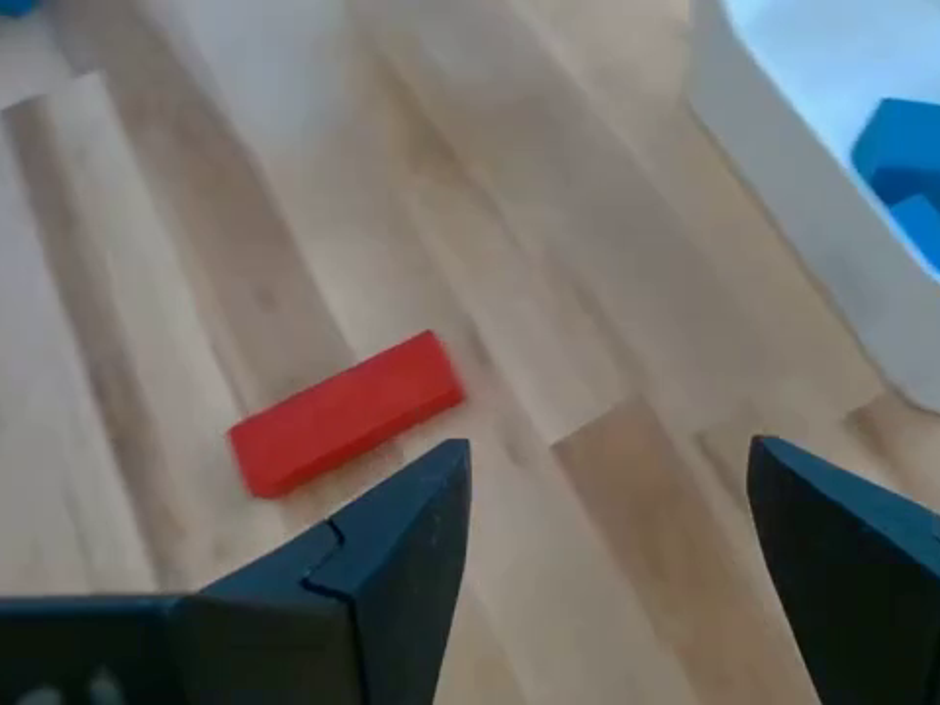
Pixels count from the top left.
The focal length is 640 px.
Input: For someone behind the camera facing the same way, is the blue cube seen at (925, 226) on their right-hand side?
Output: yes
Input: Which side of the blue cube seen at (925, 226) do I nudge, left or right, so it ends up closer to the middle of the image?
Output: right
